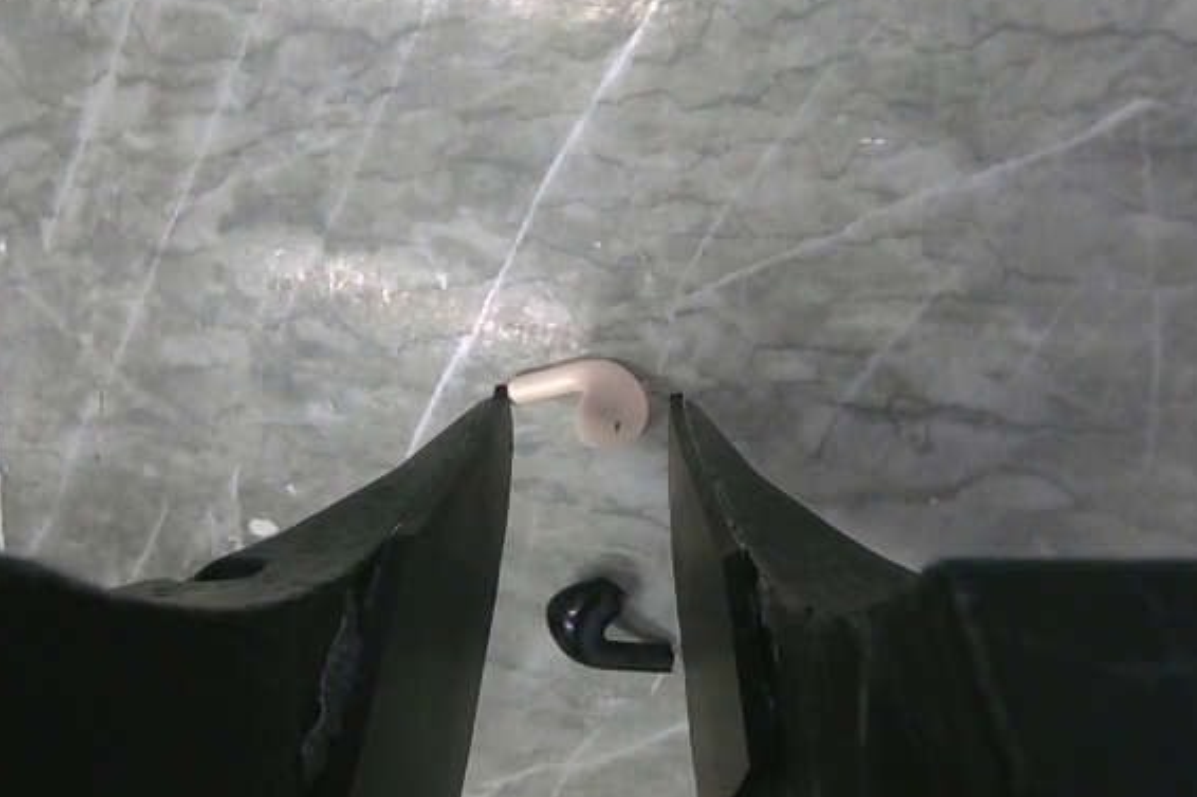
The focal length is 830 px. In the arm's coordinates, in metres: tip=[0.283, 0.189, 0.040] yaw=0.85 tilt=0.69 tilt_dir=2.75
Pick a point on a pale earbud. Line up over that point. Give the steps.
Pale earbud: pixel (612, 409)
Spot straight below the gripper: (622, 381)
Offset right in the image ≈ -0.002 m
Offset up in the image ≈ -0.007 m
Image right, in the arm's axes = (cos(yaw), sin(yaw)) = (cos(0.85), sin(0.85)) = (0.660, 0.751)
Image up, in the arm's axes = (-sin(yaw), cos(yaw)) = (-0.751, 0.660)
Move = offset right × image right + offset up × image up = -0.002 × (0.660, 0.751) + (-0.007) × (-0.751, 0.660) = (0.004, -0.006) m
New position = tip + move = (0.283, 0.189) + (0.004, -0.006) = (0.287, 0.183) m
Length of the move = √(0.004² + (-0.006)²) = 0.007 m
Lined up before the move (within 0.02 m)? 0.007 < 0.02, so yes
